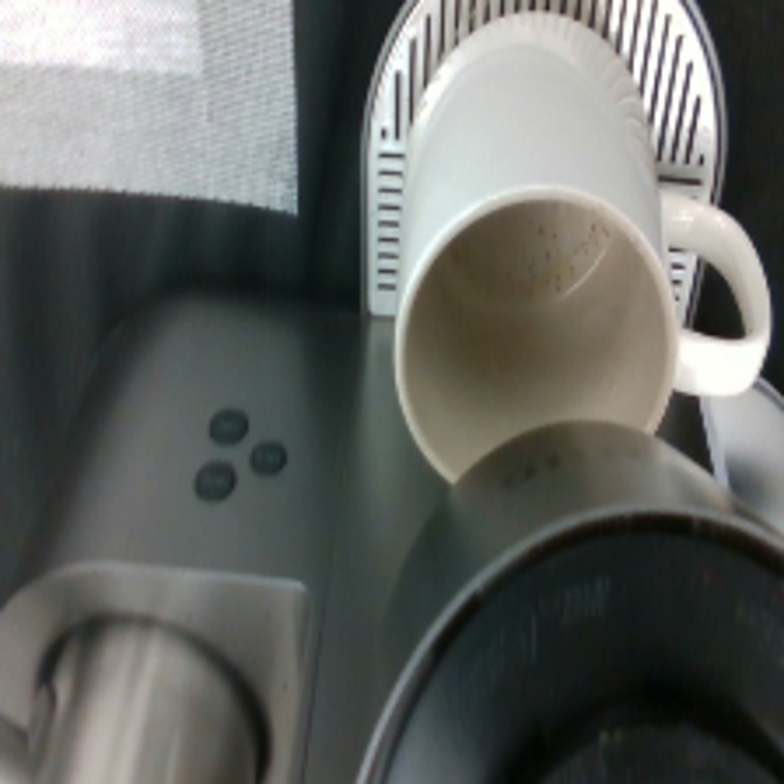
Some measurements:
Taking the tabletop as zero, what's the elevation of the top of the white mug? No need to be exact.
The top of the white mug is 11 cm above the tabletop.
